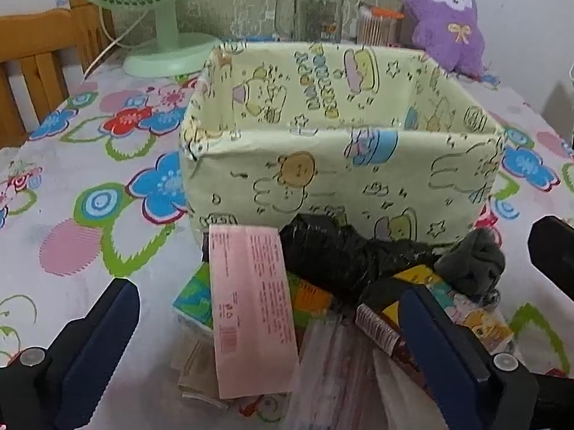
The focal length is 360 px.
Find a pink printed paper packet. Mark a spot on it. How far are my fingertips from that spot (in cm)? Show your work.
Where the fingertips would meet: at (266, 279), depth ~ 13.1 cm
Pink printed paper packet: at (253, 303), depth ~ 17.4 cm
Ahead = object depth - fingertip depth = 17.4 - 13.1 = 4.3 cm
Right of the fingertips ~ -0.6 cm
Down from the fingertips ~ 2.4 cm
Total distance = sqrt(ahead**2 + right**2 + down**2) = sqrt(4.3**2 + (-0.6)**2 + 2.4**2) = 5.0 cm
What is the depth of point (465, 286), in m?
0.182
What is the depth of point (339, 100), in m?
0.327
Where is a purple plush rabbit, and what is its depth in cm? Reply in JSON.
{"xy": [442, 14], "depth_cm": 50.0}
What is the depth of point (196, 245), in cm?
25.8
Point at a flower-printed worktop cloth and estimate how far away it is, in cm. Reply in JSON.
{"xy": [39, 244], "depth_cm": 25.3}
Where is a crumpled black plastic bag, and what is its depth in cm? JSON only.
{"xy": [339, 252], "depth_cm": 19.5}
